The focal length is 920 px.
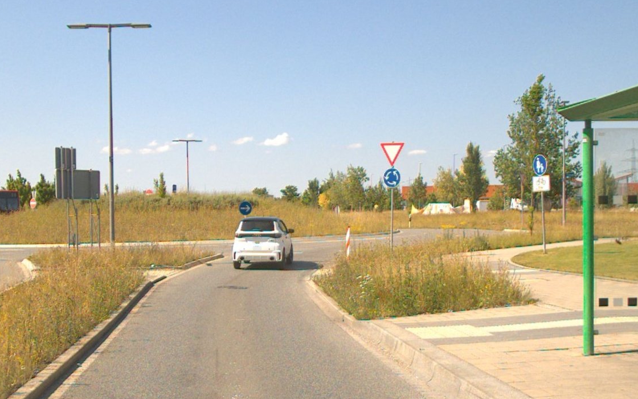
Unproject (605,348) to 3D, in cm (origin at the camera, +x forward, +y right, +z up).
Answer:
(990, 299, -150)

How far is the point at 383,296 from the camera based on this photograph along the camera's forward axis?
48.8 feet

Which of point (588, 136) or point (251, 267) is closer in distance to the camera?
point (588, 136)

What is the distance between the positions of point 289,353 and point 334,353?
1.81ft

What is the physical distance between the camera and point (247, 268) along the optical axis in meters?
26.9

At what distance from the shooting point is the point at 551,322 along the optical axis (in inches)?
483

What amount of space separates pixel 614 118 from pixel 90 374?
5951 millimetres

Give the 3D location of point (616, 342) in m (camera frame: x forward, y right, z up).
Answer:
(9.10, 2.85, -1.32)

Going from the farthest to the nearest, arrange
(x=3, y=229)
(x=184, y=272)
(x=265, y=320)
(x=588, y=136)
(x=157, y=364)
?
(x=3, y=229) > (x=184, y=272) > (x=265, y=320) > (x=157, y=364) > (x=588, y=136)

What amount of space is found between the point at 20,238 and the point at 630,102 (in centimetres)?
3487

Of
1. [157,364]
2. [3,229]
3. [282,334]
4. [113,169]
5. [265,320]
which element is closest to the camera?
[157,364]

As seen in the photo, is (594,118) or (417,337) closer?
(594,118)

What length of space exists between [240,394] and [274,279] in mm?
14988

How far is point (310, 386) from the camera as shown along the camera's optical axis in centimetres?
895

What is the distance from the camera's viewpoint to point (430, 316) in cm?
1397

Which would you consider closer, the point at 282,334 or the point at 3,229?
the point at 282,334

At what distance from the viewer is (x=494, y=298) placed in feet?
49.2

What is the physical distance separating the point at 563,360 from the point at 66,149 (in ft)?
72.3

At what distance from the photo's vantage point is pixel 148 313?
1576 cm

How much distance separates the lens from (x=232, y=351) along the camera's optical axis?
11.4 metres

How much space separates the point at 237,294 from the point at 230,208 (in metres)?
26.6

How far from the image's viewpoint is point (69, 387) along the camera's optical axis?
8.64 m

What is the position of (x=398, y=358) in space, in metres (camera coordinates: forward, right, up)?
(11.04, 0.94, -1.80)
